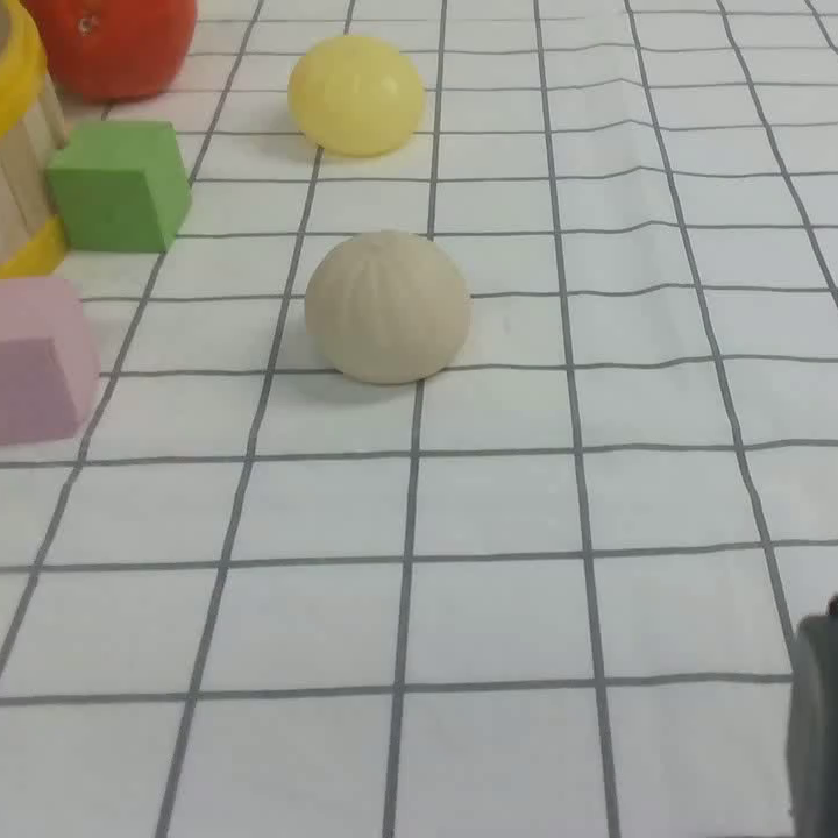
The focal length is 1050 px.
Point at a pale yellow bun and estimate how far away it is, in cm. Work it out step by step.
Location: (356, 93)
Edge pixels: (288, 97), (426, 97)
Apparent size = 426 − 288 = 138 px
Real size ≈ 5.6 cm
Depth = focal length × real size ÷ apparent size = 1050 × 5.6 ÷ 138 = 42.6 cm
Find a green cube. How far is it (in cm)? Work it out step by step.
Location: (118, 185)
Edge pixels: (47, 186), (190, 186)
Apparent size = 190 − 47 = 143 px
Real size ≈ 5.0 cm
Depth = focal length × real size ÷ apparent size = 1050 × 5.0 ÷ 143 = 36.7 cm
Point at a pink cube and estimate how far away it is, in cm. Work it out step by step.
Location: (14, 357)
Edge pixels: (2, 279), (19, 444)
Apparent size = √((19 − 2)² + (444 − 279)²) = 166 px
Real size ≈ 4.8 cm
Depth = focal length × real size ÷ apparent size = 1050 × 4.8 ÷ 166 = 30.4 cm
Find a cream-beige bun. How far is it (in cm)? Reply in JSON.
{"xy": [389, 307], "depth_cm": 31.3}
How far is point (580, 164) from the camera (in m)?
0.436
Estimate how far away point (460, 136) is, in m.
0.454
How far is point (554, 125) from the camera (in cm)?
46.1
